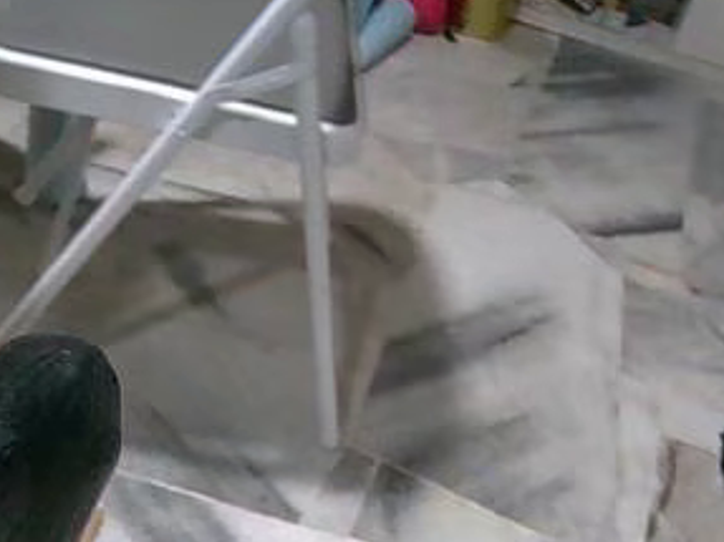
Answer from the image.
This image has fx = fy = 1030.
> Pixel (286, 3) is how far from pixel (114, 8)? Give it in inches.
about 9.4 in
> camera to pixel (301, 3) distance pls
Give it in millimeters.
about 855 mm
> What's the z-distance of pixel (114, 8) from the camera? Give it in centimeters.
about 101.0 cm
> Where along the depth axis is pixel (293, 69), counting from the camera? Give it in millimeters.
about 891 mm
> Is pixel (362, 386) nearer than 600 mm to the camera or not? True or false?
false
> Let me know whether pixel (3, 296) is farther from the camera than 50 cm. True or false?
true
